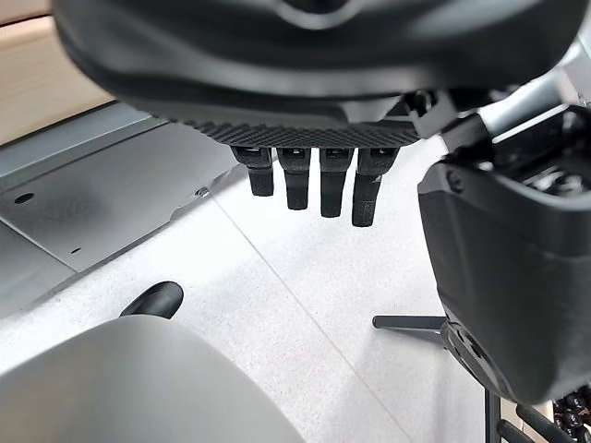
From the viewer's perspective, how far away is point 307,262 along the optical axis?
66.8 centimetres

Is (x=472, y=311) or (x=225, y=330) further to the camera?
(x=225, y=330)

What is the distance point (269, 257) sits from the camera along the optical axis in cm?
62.5

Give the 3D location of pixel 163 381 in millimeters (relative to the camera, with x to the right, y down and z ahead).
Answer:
(-73, 76, 139)

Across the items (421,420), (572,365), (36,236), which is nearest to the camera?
(572,365)

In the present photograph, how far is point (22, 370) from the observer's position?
6.93 inches

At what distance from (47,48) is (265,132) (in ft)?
0.479

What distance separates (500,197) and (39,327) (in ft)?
1.969

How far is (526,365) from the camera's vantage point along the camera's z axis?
0.212ft

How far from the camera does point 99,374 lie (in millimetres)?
166

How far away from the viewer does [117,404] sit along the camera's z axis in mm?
150

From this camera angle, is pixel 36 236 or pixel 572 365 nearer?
pixel 572 365

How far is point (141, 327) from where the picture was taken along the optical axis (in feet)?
0.490

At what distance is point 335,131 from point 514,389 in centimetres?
8.0

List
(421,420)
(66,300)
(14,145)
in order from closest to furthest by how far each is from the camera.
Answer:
(14,145)
(66,300)
(421,420)

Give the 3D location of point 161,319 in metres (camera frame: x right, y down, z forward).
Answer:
(-0.088, 0.053, 0.164)

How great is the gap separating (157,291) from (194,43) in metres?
0.519

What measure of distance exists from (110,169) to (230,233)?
367 millimetres

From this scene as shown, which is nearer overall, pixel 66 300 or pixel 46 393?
pixel 46 393

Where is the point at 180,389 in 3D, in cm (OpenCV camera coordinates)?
(-8.0, 9.9, 17.2)

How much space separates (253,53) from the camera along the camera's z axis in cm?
4.5

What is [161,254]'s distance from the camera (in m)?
0.526

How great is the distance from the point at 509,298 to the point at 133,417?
0.182 meters
